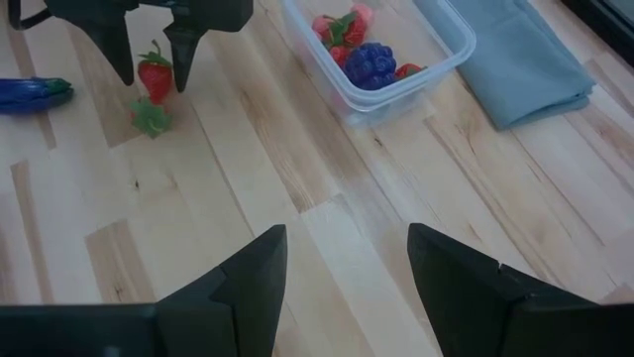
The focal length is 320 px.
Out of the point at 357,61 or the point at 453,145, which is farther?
the point at 453,145

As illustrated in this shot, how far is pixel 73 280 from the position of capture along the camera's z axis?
0.268 metres

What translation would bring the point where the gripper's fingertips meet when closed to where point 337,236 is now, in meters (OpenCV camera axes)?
(0.006, 0.031, 0.176)

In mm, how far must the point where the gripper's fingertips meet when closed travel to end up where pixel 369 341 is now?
185

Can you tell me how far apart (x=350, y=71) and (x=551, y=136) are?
0.703 ft

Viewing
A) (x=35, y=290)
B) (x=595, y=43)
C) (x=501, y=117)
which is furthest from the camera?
(x=595, y=43)

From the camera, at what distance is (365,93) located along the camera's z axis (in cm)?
23.7

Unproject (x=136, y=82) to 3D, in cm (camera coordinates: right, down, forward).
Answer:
(-19.3, -10.3, 33.8)

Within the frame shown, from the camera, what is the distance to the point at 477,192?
0.989 feet

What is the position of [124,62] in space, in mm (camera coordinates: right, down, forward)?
(-185, -111, 303)

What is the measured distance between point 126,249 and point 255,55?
23.3 centimetres

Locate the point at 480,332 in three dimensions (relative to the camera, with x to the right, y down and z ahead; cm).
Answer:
(3.4, 3.2, 6.7)

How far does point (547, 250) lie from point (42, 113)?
1.648ft

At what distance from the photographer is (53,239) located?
0.280m

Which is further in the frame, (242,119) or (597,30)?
(597,30)

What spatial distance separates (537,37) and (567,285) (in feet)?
0.832

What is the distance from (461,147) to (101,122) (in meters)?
0.361

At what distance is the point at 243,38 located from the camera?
36.2 centimetres

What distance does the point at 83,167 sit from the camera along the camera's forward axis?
0.997ft

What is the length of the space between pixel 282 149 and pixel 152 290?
0.167 m

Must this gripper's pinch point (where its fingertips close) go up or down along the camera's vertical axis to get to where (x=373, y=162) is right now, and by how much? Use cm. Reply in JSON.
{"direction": "up", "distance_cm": 3.6}

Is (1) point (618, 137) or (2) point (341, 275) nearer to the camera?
(2) point (341, 275)

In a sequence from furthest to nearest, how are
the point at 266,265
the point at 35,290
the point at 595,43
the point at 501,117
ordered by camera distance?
the point at 595,43 → the point at 501,117 → the point at 35,290 → the point at 266,265

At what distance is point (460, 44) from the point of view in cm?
26.8

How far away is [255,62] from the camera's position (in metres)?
0.350

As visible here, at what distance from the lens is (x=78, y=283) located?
26.7 centimetres

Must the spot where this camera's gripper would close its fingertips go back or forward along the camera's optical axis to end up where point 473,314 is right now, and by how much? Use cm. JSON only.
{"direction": "back", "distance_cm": 4.0}
